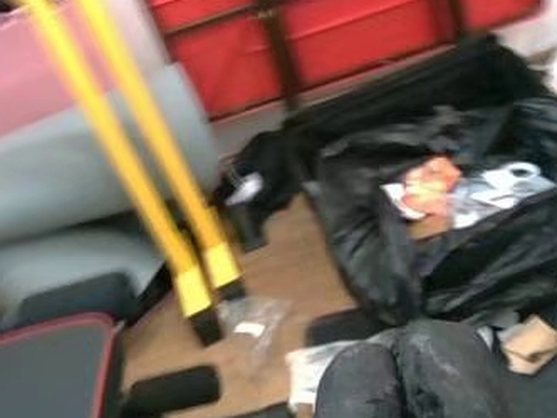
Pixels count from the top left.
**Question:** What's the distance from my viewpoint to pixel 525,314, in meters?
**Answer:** 1.042 meters

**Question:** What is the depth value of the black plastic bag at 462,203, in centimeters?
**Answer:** 113.5 centimeters

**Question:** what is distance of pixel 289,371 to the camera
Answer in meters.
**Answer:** 1.149 meters

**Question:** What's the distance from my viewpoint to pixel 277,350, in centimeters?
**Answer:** 119.5 centimeters

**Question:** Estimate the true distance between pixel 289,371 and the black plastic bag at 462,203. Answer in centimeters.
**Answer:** 41.1 centimeters

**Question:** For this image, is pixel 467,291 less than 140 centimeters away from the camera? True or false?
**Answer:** true

